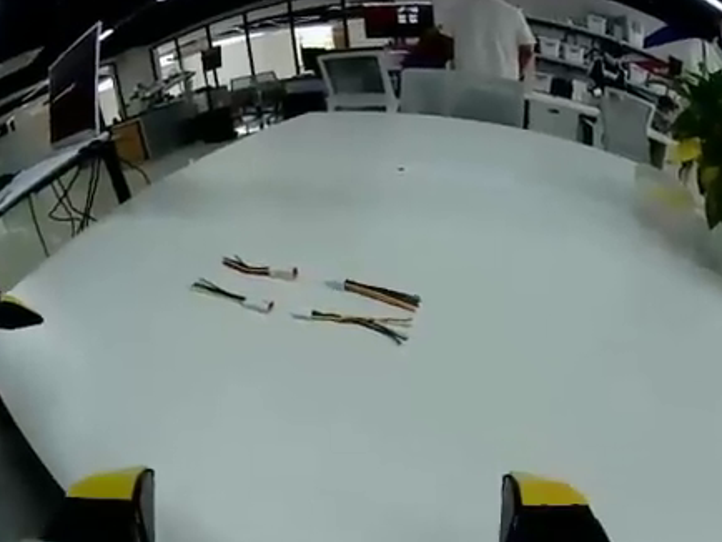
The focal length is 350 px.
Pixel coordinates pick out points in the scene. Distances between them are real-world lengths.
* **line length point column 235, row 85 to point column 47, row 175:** 557.4 centimeters
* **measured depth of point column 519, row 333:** 25.5 centimeters
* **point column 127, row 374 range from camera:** 22.8 centimeters
